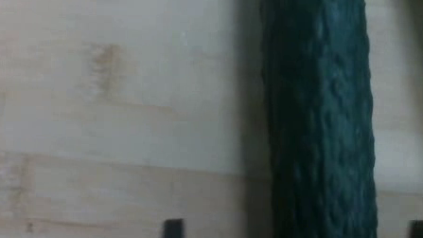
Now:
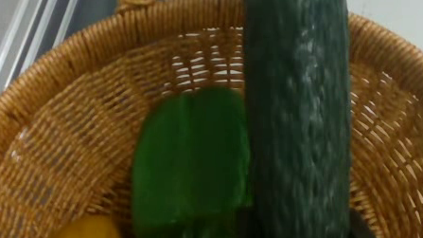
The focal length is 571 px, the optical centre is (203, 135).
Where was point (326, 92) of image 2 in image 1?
moved
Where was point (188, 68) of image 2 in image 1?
out of view
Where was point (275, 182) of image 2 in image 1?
moved
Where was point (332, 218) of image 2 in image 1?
moved
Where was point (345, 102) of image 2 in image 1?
moved
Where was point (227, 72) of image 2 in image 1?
out of view
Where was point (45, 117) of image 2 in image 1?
out of view
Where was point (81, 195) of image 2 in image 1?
out of view
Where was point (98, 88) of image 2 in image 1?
out of view
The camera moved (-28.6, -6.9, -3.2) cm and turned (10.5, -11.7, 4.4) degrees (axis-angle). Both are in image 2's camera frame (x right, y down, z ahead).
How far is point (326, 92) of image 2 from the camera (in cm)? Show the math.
Same point in image 1: it moved, so can't triangulate
Depth by eye ≈ 14.7 cm
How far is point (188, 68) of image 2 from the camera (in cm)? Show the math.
Same point in image 1: out of view, so can't triangulate
Depth by eye ≈ 32.8 cm
